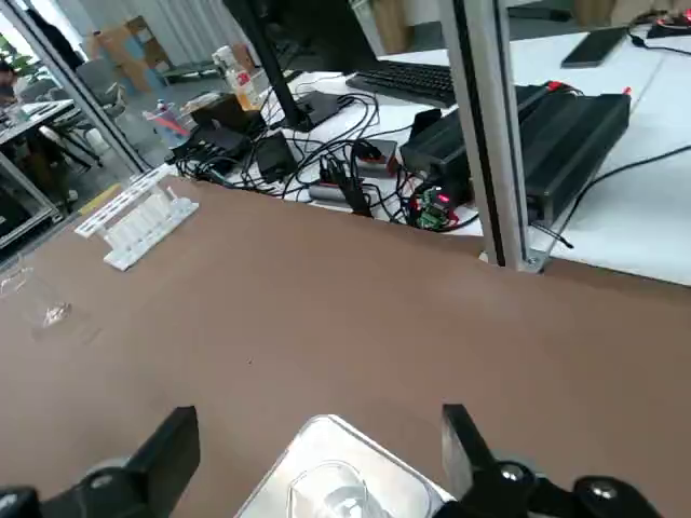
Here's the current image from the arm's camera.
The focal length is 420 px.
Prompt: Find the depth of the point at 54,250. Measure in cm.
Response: Its depth is about 106.8 cm.

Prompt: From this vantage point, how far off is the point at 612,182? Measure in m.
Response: About 0.575 m from the camera.

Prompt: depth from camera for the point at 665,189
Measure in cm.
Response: About 53.2 cm from the camera.

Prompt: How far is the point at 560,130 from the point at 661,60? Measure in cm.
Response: 34.2 cm or so.

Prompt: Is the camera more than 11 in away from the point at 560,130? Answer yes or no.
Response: Yes

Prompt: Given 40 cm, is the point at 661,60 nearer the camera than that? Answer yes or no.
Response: No

